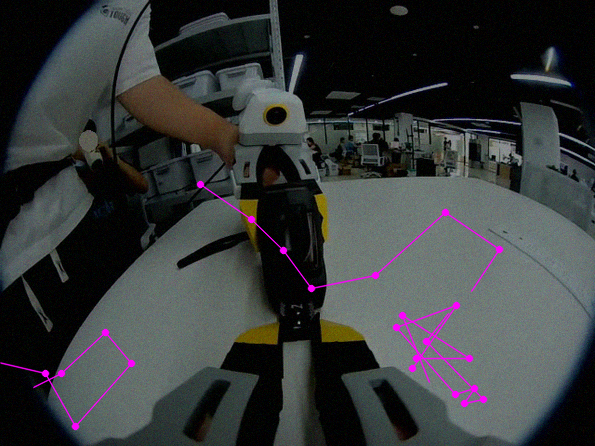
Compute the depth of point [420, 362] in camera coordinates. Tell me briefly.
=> Measured from the camera, point [420, 362] is 80mm away.
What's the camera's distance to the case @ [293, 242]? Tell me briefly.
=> From where the picture was taken, the case @ [293, 242] is about 123mm away.
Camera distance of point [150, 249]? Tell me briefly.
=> In this image, the depth of point [150, 249] is roughly 270mm.
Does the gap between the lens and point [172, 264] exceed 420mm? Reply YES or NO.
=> NO
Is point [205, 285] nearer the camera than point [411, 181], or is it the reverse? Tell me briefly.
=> Out of point [205, 285] and point [411, 181], closest to the camera is point [205, 285].
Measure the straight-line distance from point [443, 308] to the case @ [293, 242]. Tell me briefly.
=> The 3D distance between point [443, 308] and the case @ [293, 242] comes to 126mm.
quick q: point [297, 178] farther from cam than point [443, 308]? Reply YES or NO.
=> YES
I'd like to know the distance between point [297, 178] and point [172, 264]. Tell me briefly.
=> Going straight from point [297, 178] to point [172, 264] covers 194mm.
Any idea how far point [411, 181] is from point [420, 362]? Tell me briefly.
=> The direct distance between point [411, 181] and point [420, 362] works out to 578mm.
